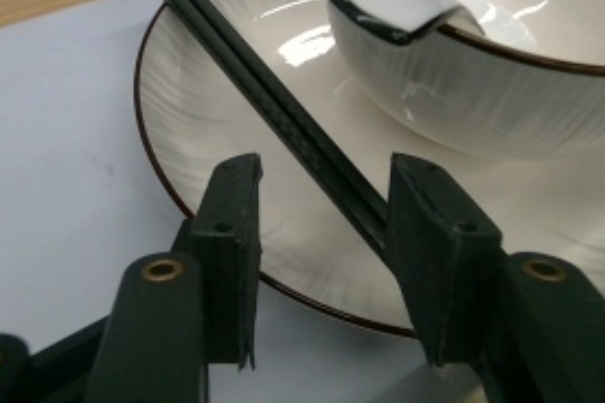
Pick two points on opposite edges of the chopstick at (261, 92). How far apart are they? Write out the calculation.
True size: about 1.1 cm
Edge pixels: (250, 102), (277, 79)
Size in pixels = sqrt((277 - 250)^2 + (102 - 79)^2) = 35 px
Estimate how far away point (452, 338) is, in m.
0.071
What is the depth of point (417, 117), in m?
0.130
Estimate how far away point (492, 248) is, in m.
0.069
